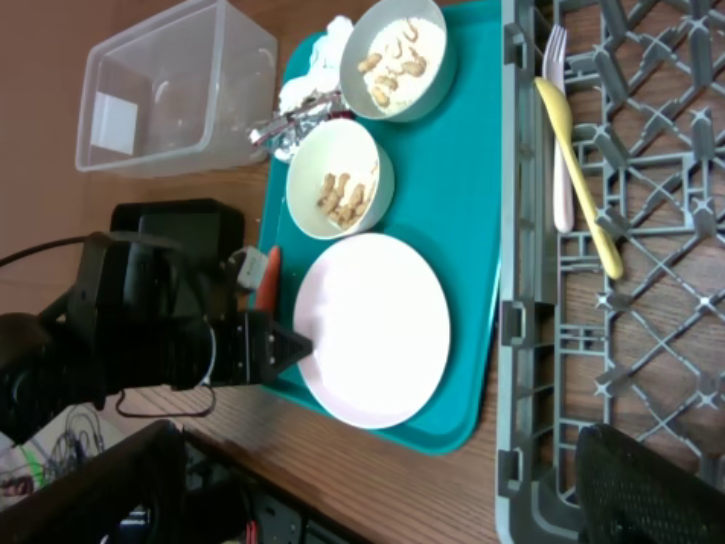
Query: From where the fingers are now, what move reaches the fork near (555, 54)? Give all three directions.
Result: To get to the fork near (555, 54): 13.3 cm right, 6.3 cm up and 34.3 cm forward.
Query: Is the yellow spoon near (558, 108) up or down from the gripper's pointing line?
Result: In the end effector's frame, pointing straight at the yellow spoon near (558, 108) requires the gripper to move up.
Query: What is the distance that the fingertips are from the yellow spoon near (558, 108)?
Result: It's 32.4 cm.
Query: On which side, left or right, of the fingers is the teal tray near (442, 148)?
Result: From what I can see, right.
